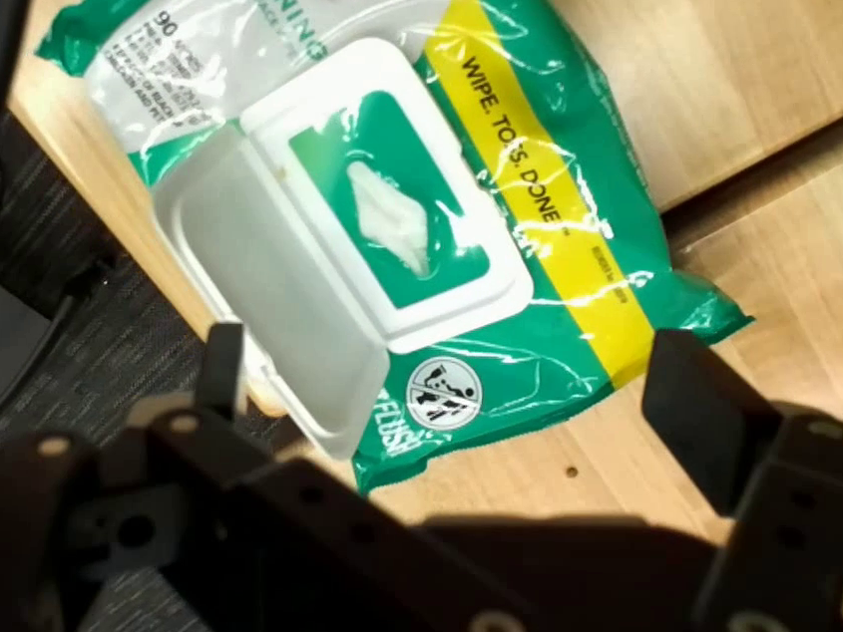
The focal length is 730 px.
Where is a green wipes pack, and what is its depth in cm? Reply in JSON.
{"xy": [348, 86], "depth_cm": 23.7}
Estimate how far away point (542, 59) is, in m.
0.227
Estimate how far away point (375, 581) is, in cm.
7.6
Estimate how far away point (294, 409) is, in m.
0.230
